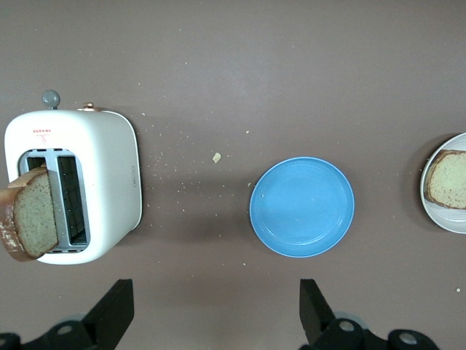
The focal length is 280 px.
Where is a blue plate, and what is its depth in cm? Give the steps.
Pixel: (301, 206)
Endpoints: (249, 207), (354, 207)
Size in the image = 354 - 249 = 105 px
True size ≈ 20.0 cm
Depth = focal length * true size / size in the image = 280 * 20.0 / 105 = 53.3 cm
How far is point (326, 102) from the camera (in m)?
0.521
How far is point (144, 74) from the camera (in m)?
0.512
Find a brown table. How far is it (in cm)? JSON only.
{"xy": [233, 65], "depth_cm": 50.9}
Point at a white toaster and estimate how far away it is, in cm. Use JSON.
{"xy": [72, 187], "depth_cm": 41.4}
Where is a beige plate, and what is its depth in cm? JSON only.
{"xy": [450, 218], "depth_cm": 55.0}
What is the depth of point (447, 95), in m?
0.517
